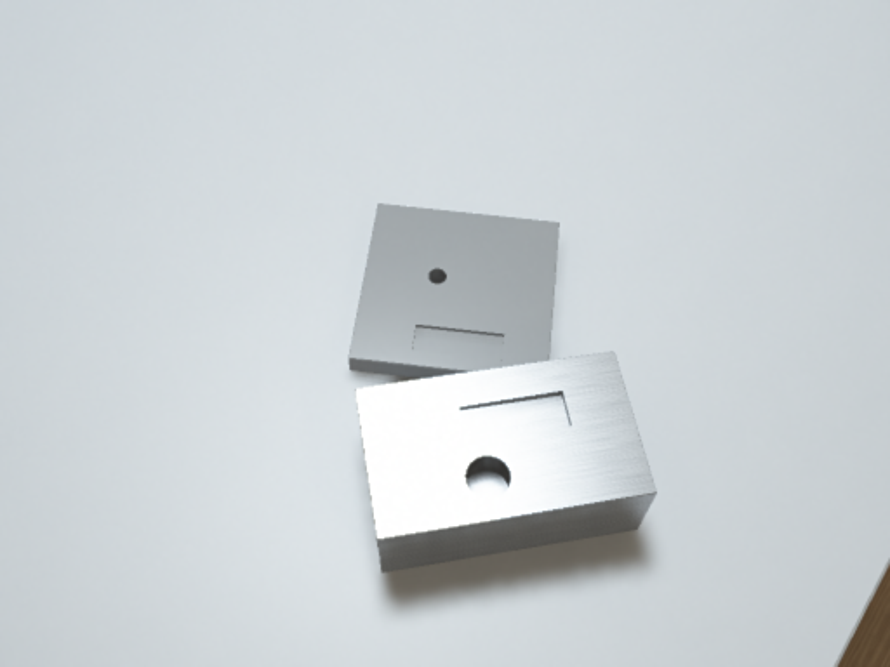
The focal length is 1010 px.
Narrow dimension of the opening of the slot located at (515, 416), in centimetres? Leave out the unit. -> 2.2
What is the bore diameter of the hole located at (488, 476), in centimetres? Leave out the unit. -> 2.5
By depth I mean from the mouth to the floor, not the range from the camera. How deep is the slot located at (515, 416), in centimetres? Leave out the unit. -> 0.6
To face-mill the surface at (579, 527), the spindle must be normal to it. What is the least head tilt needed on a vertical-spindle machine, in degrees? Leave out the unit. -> 90
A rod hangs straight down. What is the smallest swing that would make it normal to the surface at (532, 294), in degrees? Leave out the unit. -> 0
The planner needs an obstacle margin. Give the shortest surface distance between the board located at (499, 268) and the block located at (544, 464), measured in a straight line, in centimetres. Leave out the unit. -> 0.8
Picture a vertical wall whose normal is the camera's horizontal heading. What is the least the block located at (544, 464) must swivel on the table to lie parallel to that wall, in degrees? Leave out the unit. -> 10
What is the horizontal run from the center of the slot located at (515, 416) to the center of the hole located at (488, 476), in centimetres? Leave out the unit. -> 3.8
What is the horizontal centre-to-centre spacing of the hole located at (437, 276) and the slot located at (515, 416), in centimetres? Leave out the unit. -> 12.4
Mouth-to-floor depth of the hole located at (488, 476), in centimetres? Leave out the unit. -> 2.1
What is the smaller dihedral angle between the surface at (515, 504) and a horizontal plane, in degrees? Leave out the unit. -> 0
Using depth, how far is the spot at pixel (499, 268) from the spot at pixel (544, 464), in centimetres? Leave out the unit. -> 15.8
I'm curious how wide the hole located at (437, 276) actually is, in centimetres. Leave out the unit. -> 1.2
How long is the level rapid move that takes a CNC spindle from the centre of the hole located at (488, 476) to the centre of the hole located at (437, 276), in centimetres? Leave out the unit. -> 15.4
